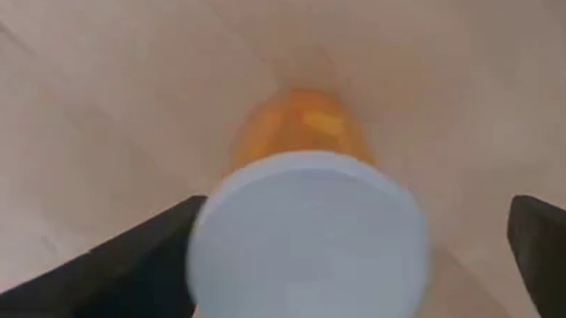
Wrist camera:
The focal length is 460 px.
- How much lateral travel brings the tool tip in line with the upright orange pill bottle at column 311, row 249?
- The side offset from the fingertips to the upright orange pill bottle at column 311, row 249 works out to 1.0 centimetres to the left.
